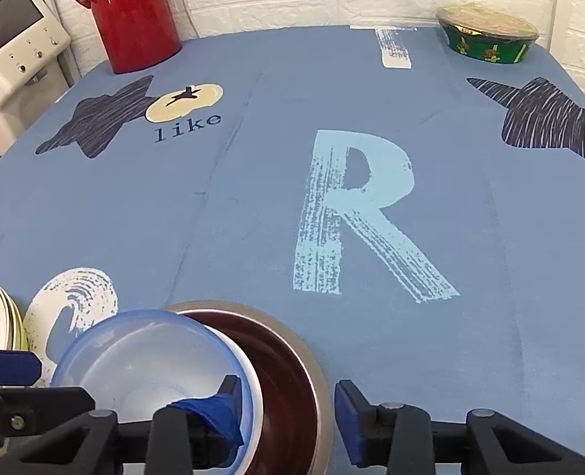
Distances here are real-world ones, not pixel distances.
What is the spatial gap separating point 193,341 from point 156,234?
188mm

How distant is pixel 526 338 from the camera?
0.23 meters

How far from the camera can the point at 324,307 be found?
27.3 centimetres

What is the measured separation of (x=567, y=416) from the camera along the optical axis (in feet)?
0.63

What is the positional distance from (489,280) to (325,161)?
18.6cm

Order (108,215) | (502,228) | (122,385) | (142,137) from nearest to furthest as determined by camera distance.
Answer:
(122,385)
(502,228)
(108,215)
(142,137)

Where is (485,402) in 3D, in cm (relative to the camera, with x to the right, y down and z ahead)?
(11.5, 9.5, 21.1)

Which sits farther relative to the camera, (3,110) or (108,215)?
(3,110)

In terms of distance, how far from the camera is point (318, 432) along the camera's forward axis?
17.5cm

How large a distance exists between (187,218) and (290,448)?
9.08 inches

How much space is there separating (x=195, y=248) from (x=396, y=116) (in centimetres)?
25.6

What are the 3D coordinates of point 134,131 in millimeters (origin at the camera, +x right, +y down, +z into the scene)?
(-199, -138, 486)

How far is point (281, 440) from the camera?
17.7 cm

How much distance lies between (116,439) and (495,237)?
0.30 metres

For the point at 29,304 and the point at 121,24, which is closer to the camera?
the point at 29,304

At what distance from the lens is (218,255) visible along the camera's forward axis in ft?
1.04

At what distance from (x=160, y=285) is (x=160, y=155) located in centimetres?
18.4

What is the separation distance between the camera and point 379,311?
0.870ft

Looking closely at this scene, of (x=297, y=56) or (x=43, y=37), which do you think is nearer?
(x=297, y=56)

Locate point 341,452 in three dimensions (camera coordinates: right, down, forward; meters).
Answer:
(0.027, 0.118, 0.205)

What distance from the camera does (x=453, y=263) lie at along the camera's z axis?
0.931 ft

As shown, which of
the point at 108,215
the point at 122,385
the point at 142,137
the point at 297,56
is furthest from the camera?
the point at 297,56

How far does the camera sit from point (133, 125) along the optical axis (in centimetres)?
49.8
